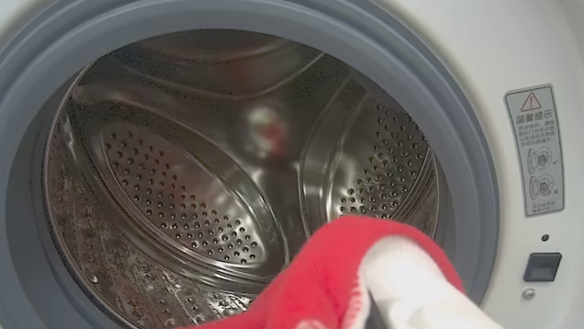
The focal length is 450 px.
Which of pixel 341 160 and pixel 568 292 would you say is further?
pixel 341 160

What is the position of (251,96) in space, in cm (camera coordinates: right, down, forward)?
(-5.3, -8.7, 62.7)

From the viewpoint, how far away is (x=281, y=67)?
23.75 inches

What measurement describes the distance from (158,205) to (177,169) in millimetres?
68

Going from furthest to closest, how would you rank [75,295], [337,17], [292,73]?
1. [292,73]
2. [75,295]
3. [337,17]

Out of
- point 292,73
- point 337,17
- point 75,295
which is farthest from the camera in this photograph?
point 292,73

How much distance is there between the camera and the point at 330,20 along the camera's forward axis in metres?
0.239

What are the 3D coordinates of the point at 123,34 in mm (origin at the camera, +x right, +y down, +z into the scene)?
(-83, -63, 244)

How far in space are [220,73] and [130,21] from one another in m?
0.375

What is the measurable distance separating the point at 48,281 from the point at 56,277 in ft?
0.046

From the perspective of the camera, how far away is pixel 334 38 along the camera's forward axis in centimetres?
24.1

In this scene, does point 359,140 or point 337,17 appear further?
point 359,140

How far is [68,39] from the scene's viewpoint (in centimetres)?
24.3

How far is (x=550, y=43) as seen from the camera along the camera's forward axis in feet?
0.795

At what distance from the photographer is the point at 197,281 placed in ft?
2.223

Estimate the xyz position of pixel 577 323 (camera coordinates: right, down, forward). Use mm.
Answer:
(206, 112, 290)

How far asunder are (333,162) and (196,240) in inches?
9.77

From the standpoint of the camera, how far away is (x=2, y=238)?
282 mm

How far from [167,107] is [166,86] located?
0.028 meters

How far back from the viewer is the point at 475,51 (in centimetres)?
24.7

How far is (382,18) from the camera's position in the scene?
0.793 feet

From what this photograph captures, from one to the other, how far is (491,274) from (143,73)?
1.631 ft

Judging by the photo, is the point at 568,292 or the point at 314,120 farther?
the point at 314,120
